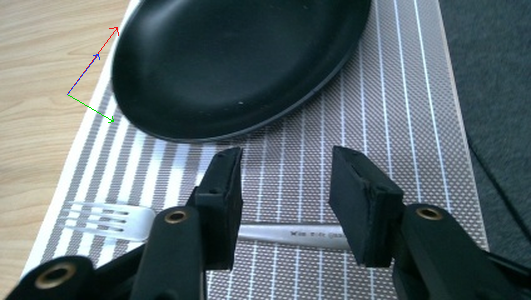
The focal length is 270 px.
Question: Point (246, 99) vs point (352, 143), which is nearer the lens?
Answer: Point (352, 143), by the look of it.

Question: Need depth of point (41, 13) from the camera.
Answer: Point (41, 13) sits about 15.0 inches away.

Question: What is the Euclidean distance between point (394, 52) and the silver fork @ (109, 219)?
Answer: Roughly 9.3 inches.

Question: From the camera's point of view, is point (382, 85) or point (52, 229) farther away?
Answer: Point (52, 229) is the farther one.

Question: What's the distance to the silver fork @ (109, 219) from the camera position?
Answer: That's 7.9 inches.

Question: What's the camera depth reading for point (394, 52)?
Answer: 7.2 inches, roughly.

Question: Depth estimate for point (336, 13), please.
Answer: 7.6 inches, roughly.

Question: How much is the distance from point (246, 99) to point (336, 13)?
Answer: Roughly 3.5 inches in a straight line.

